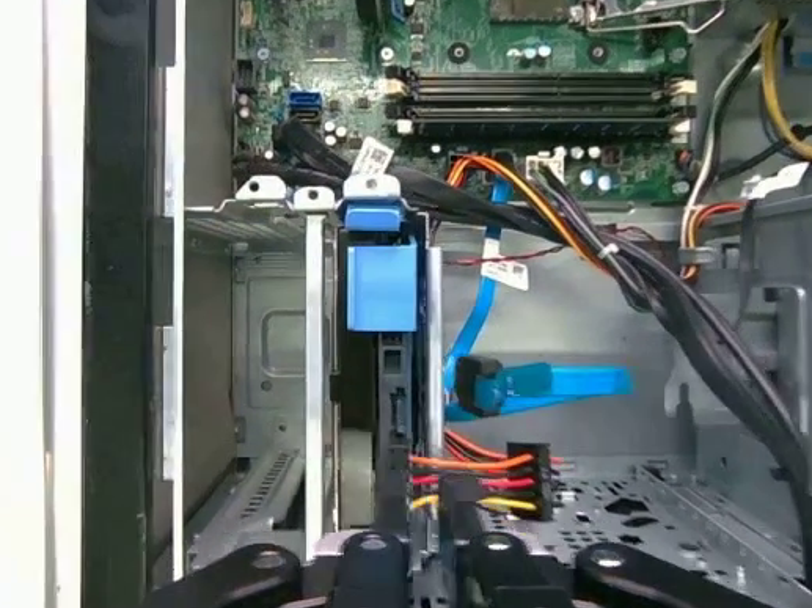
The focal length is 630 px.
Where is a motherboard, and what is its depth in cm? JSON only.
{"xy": [421, 13], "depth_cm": 33.4}
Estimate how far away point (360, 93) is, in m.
0.332
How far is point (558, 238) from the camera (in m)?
0.284
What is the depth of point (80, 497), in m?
0.173
